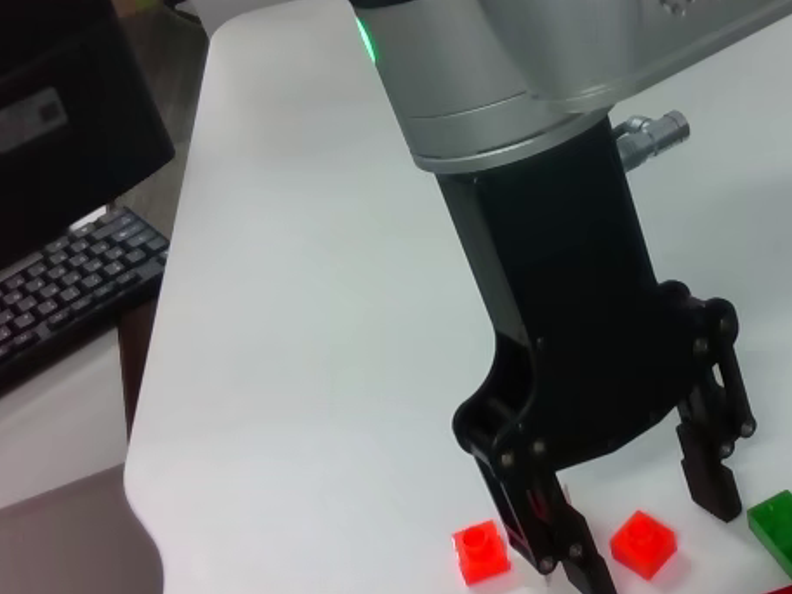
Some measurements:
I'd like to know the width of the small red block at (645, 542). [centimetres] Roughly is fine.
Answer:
2 cm.
